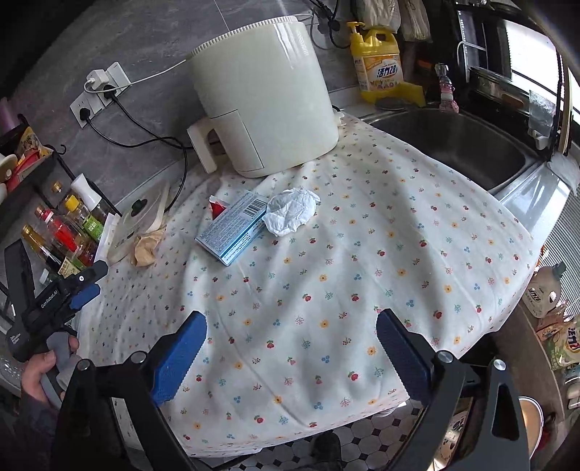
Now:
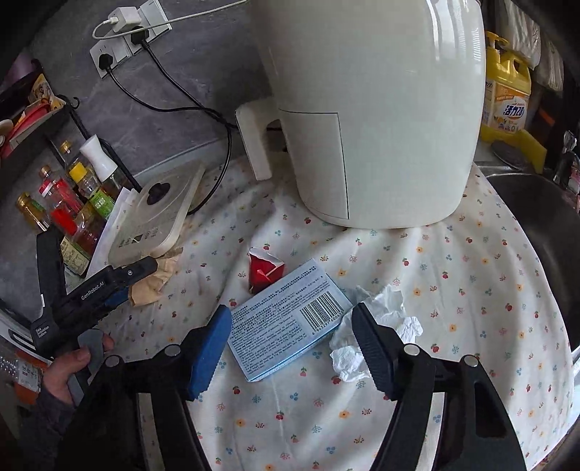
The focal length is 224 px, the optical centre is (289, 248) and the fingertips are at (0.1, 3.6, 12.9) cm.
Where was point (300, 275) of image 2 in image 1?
[240, 199]
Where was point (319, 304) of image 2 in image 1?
[252, 205]
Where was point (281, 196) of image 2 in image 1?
[224, 175]
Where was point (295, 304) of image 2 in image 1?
[239, 210]
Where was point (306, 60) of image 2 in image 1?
[217, 88]
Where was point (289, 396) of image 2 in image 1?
[249, 265]
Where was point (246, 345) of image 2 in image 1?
[215, 239]
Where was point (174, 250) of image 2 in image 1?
[161, 227]
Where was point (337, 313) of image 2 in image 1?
[263, 205]
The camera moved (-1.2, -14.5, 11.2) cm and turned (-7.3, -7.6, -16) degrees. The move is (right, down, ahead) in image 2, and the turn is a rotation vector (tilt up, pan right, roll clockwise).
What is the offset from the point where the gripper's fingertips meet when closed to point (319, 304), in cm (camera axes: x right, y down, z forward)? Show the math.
In image 1: (252, 205)
Lens distortion: small
With the camera's turn undone = (252, 205) rotated by (7.3, 7.6, 16) degrees = (299, 171)
Shift in y = 171 - 304 = -133 px
Pixels from centre = 171 - 248 = -77 px
Depth = (focal length * move down - pixels from centre * move ahead) / shift = (224 * (-14.5) - (-77) * 11.2) / (-133) = (-3248 - (-862.4)) / (-133) = -2385.6 / (-133) = 17.9 cm
Right of the camera = (x - centre x) * depth / focal length = (319 - 289) * 17.9 / 224 = 2.4 cm
Down from the camera = (y - centre y) * depth / focal length = (304 - 248) * 17.9 / 224 = 4.5 cm
From the fingertips = (right, down, depth) - fingertips = (2.4, 4.5, 17.9) - (0.1, 3.6, 12.9) = (2.3, 0.9, 5.0) cm
Between the fingers? no
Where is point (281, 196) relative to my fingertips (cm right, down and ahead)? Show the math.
In image 1: (224, 175)
Lens distortion: too large to triangulate
Estimated depth ~ 27.8 cm
Right of the camera = (x - centre x) * depth / focal length = (281 - 289) * 27.8 / 224 = -1.0 cm
Down from the camera = (y - centre y) * depth / focal length = (196 - 248) * 27.8 / 224 = -6.5 cm
From the fingertips = (right, down, depth) - fingertips = (-1.0, -6.5, 27.8) - (0.1, 3.6, 12.9) = (-1.1, -10.1, 14.9) cm
Between the fingers? no
